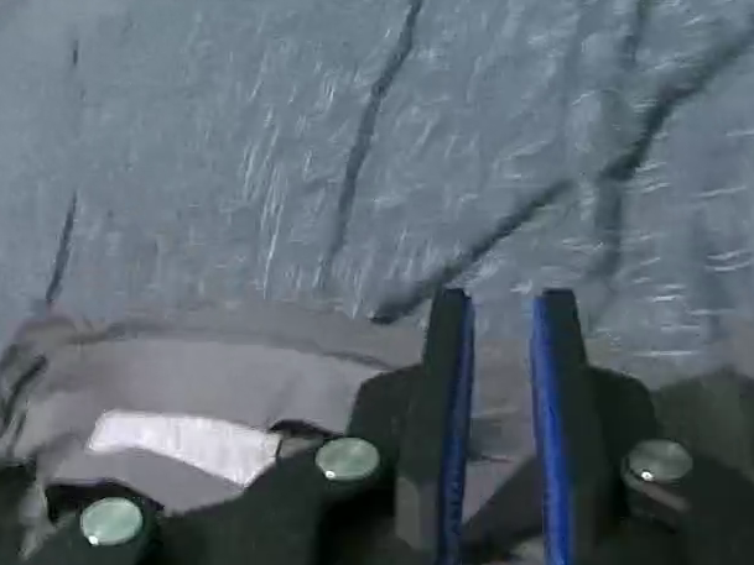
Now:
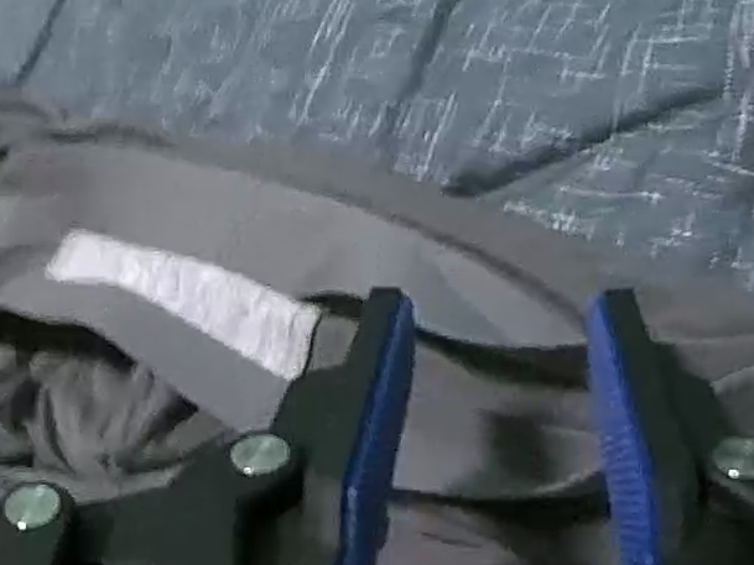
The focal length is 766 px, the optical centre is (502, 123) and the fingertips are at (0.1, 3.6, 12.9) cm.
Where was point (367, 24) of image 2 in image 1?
[298, 197]
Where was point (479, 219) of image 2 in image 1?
[400, 338]
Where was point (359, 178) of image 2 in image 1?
[308, 325]
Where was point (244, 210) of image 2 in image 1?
[225, 368]
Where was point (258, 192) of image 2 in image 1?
[234, 352]
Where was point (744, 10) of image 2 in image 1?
[579, 106]
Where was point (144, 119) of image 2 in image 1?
[148, 313]
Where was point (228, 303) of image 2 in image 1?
[216, 443]
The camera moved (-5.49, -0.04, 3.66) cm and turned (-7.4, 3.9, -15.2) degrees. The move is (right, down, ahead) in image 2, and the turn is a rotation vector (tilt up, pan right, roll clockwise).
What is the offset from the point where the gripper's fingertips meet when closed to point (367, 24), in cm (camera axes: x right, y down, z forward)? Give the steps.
Match in image 1: (298, 197)
Lens distortion: small
Corrected for the turn = (298, 197) rotated by (7.4, -3.9, 15.2) degrees = (242, 35)
Shift in x = 242 - 367 = -125 px
Pixels from centre = 242 - 502 = -260 px
Depth = (focal length * move right - pixels from centre * move ahead) / shift = (766 * (-5.49) - (-260) * 3.66) / (-125) = (-4205.34 - (-951.6)) / (-125) = -3253.74 / (-125) = 26.0 cm
Right of the camera = (x - centre x) * depth / focal length = (367 - 502) * 26.0 / 766 = -4.6 cm
Down from the camera = (y - centre y) * depth / focal length = (24 - 123) * 26.0 / 766 = -3.4 cm
From the fingertips = (right, down, depth) - fingertips = (-4.6, -3.4, 26.0) - (0.1, 3.6, 12.9) = (-4.7, -7.0, 13.1) cm
If I closed now, would that point be between the fingertips? no
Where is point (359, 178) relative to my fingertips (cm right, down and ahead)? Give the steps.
Match in image 1: (308, 325)
Lens distortion: too large to triangulate
Estimated depth: about 19.6 cm
Right of the camera = (x - centre x) * depth / focal length = (359 - 502) * 19.6 / 766 = -3.7 cm
Down from the camera = (y - centre y) * depth / focal length = (178 - 123) * 19.6 / 766 = 1.4 cm
From the fingertips = (right, down, depth) - fingertips = (-3.7, 1.4, 19.6) - (0.1, 3.6, 12.9) = (-3.8, -2.2, 6.7) cm
If I closed now, would that point be between the fingertips? no
